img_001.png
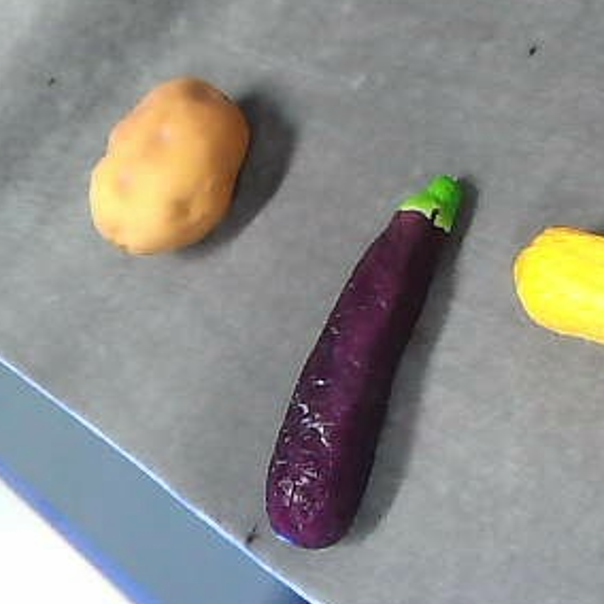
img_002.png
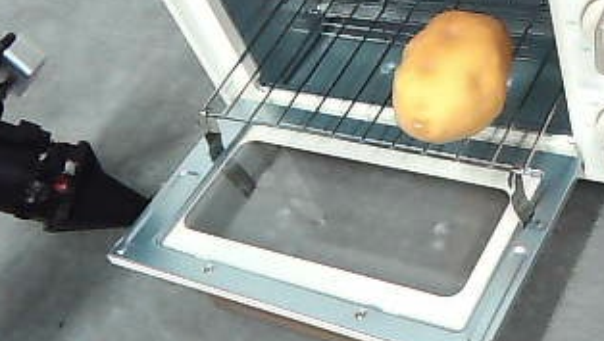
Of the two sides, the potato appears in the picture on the right.
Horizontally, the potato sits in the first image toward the left.
